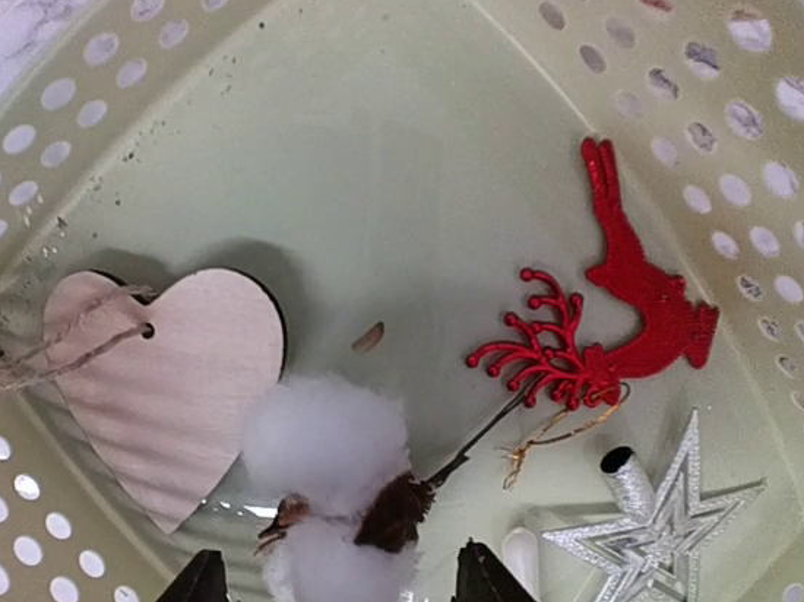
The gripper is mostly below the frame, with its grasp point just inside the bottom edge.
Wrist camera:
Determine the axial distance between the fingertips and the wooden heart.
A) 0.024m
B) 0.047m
B
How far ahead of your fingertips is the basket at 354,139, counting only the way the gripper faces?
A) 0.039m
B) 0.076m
B
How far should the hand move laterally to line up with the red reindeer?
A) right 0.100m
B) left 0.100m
A
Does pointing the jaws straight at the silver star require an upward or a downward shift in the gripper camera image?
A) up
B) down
B
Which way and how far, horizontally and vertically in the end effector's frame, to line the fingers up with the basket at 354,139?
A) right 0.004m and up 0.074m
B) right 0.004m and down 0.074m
A
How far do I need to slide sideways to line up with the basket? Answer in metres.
Right 0.004m
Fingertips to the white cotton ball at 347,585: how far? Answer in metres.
0.010m
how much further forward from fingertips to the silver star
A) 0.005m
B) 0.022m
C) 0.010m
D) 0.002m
B
